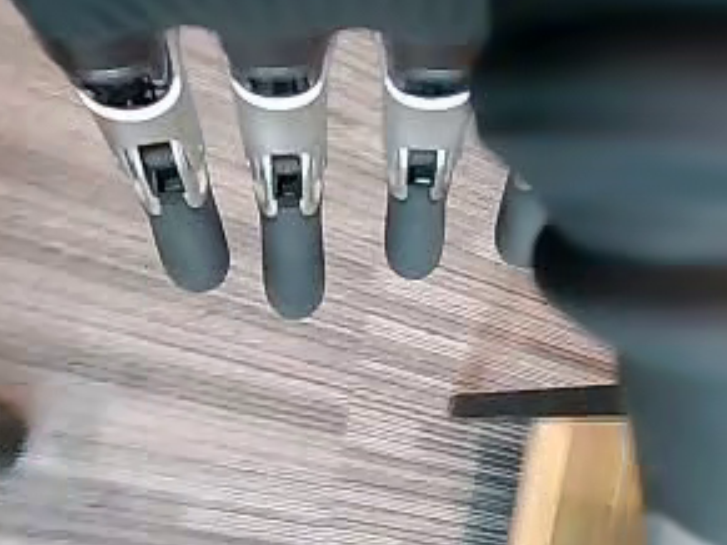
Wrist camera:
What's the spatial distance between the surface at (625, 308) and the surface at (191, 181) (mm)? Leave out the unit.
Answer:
111
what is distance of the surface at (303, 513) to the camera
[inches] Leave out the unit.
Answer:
23.4
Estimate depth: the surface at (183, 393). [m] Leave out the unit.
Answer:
0.564
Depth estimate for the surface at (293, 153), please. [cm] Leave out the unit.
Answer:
15.0
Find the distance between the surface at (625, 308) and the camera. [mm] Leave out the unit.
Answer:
62
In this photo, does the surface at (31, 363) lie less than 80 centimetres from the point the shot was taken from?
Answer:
Yes.
